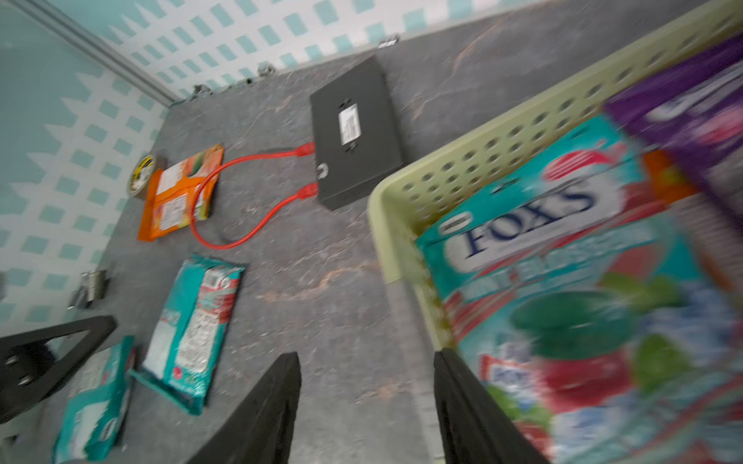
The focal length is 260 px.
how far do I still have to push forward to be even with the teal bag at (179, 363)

5.8 in.

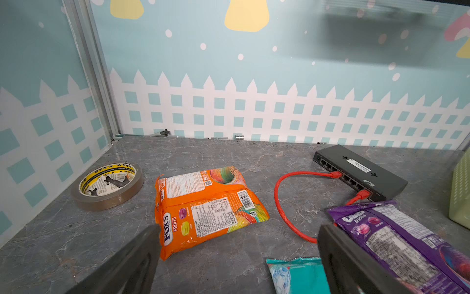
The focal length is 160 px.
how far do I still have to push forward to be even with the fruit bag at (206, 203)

5.2 in.

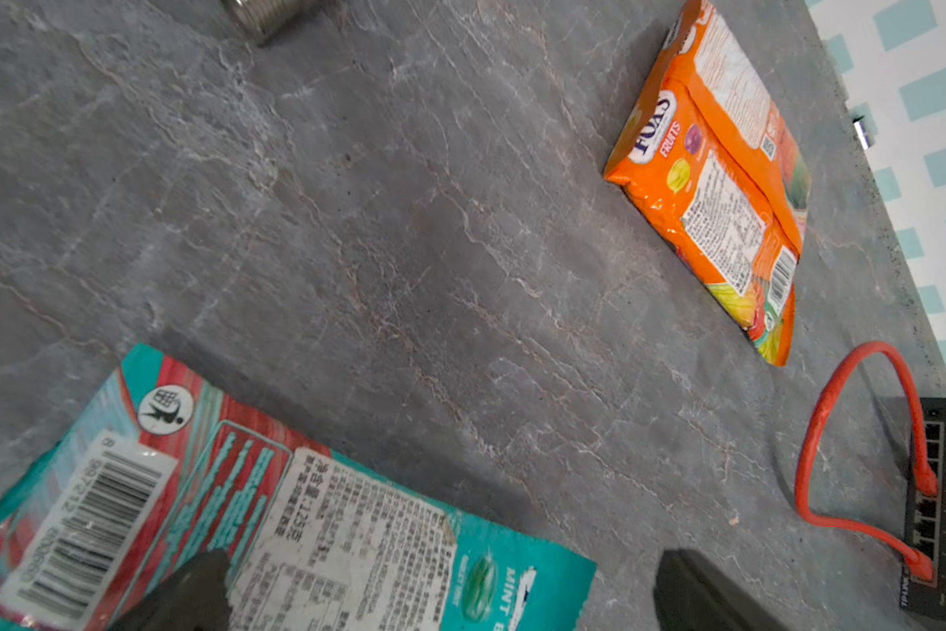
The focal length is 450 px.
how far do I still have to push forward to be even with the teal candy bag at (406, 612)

0.7 in.

